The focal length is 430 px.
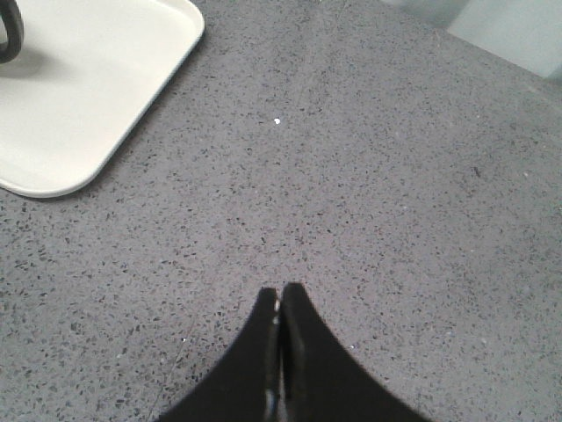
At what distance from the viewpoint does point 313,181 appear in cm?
32.2

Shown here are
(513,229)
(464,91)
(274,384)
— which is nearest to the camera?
(274,384)

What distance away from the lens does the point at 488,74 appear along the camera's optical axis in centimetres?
45.9

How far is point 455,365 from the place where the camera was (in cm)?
27.4

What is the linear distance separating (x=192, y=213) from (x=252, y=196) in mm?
44

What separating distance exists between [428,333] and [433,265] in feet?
0.167

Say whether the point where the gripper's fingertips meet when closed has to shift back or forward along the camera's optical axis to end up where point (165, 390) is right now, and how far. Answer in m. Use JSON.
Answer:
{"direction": "forward", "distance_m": 0.106}

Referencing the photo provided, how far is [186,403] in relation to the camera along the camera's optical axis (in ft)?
0.216

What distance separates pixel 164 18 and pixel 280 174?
6.93 inches

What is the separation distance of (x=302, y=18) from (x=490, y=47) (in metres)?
0.237

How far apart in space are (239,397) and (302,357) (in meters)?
0.016

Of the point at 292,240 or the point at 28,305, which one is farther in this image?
the point at 292,240

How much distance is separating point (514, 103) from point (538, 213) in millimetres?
136

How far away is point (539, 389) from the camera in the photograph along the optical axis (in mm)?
280

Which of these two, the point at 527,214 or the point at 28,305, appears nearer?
the point at 28,305

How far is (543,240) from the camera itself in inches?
13.87

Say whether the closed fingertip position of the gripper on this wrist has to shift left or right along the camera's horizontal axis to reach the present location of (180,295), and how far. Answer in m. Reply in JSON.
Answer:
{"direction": "left", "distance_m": 0.061}

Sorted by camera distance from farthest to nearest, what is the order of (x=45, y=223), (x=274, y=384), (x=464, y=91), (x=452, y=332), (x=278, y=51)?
(x=464, y=91) → (x=278, y=51) → (x=452, y=332) → (x=45, y=223) → (x=274, y=384)

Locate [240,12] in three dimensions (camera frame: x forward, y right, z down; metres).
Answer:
(0.404, -0.041, -0.176)

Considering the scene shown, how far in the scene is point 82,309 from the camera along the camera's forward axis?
233 millimetres

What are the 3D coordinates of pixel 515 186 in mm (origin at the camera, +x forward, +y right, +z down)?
(377, 201, -13)

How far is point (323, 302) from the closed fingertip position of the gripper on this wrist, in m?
0.160

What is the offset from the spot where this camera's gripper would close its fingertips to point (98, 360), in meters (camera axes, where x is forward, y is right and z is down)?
(0.105, -0.096, 0.050)

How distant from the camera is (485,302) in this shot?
0.305m

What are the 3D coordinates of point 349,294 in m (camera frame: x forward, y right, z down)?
(0.280, 0.043, 0.060)

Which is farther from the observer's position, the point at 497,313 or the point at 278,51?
the point at 278,51

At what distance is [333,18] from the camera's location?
439mm
